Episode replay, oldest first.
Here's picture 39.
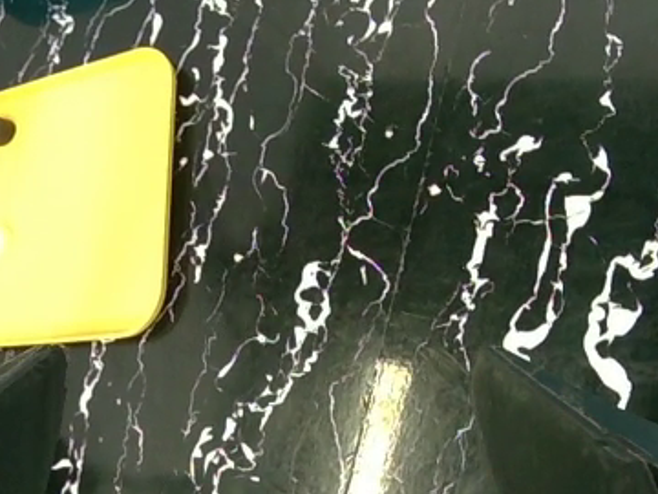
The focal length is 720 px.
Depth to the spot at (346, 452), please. 41.2 cm
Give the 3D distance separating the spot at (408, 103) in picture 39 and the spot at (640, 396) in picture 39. 21.2 cm
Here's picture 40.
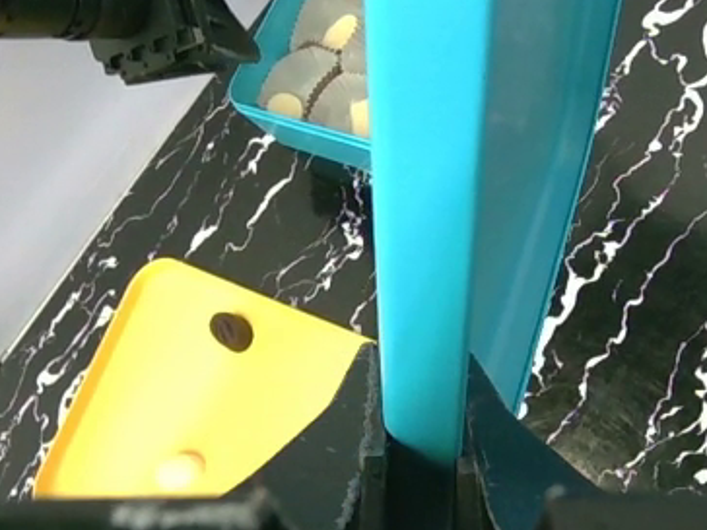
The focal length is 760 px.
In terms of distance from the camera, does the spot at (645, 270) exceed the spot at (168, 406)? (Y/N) N
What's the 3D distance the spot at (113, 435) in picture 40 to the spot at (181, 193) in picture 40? 20.2 cm
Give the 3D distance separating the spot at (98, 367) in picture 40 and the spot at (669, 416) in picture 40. 43.2 cm
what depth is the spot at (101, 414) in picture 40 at 60.7 cm
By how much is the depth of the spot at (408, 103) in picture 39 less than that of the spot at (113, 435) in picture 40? 14.4 cm
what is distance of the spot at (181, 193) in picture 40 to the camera 65.2 cm
